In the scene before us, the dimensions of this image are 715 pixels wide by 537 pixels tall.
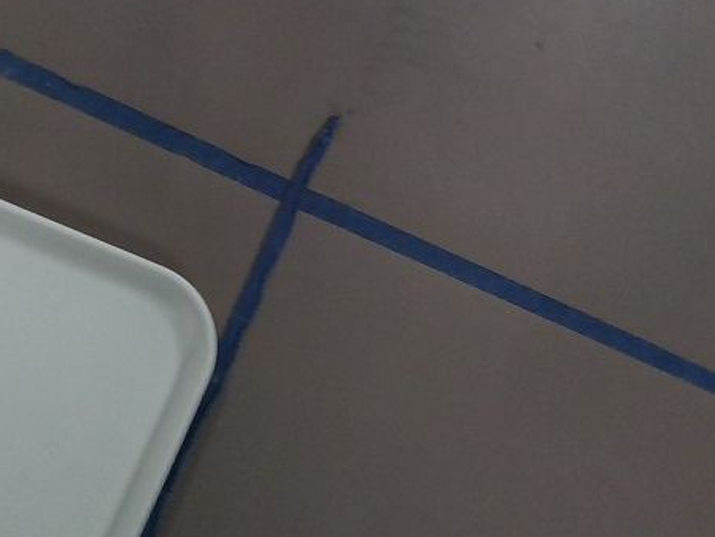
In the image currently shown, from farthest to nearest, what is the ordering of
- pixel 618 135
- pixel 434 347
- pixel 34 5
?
1. pixel 618 135
2. pixel 434 347
3. pixel 34 5

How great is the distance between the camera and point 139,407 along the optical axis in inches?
11.46

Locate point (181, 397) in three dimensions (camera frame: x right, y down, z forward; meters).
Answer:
(-0.070, 0.052, 0.293)

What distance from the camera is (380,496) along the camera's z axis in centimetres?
32.5

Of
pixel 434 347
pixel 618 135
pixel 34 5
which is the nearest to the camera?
pixel 34 5

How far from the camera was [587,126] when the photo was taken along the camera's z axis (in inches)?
13.91

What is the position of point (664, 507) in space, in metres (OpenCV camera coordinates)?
(0.145, 0.113, 0.366)

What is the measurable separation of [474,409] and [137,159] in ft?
0.598

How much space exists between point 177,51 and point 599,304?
222 mm

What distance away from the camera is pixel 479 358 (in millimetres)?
338

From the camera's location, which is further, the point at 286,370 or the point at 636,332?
the point at 636,332

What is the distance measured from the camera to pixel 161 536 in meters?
0.297

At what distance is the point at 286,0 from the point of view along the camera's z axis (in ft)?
1.022

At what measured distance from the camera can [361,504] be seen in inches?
12.68

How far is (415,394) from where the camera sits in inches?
12.95

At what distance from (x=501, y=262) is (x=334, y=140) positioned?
9.4cm

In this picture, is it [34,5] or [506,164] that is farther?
[506,164]

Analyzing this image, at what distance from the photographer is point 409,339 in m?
0.328

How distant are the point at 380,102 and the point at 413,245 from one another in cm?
6.5

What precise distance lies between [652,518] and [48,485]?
273mm

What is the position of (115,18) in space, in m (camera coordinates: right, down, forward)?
(-0.098, -0.102, 0.291)

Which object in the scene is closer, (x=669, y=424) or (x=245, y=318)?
(x=245, y=318)

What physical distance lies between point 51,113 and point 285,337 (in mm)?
131
